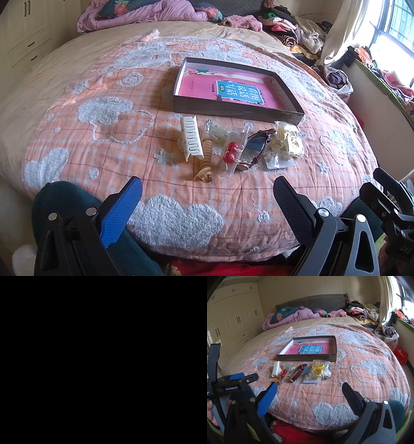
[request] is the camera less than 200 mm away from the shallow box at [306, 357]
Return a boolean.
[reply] false
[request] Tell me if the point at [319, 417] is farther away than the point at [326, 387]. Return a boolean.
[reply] false
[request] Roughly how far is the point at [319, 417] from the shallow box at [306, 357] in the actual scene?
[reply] 254 mm
